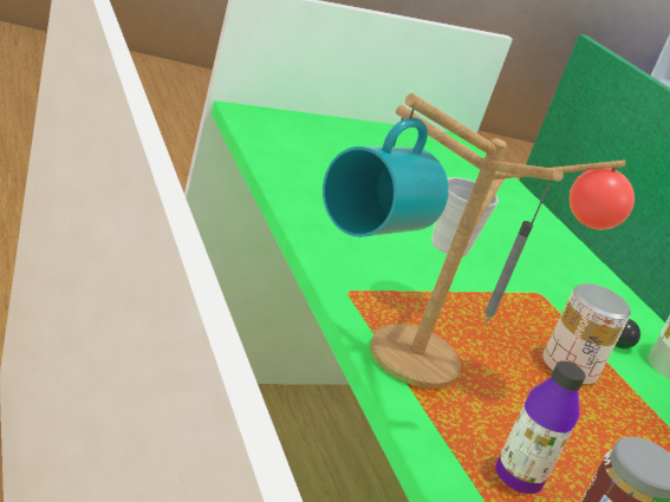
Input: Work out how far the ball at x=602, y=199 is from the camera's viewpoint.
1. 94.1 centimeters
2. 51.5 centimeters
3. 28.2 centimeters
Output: 1. 94.1 centimeters
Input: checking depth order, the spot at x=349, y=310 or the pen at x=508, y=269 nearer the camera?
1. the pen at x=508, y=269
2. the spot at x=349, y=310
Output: 1. the pen at x=508, y=269
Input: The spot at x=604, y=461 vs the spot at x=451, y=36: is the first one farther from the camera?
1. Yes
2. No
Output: 2. No
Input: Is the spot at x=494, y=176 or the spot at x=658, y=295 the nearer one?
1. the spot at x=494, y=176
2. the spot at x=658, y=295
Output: 1. the spot at x=494, y=176
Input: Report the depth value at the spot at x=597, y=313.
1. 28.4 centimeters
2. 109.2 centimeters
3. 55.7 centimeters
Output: 2. 109.2 centimeters
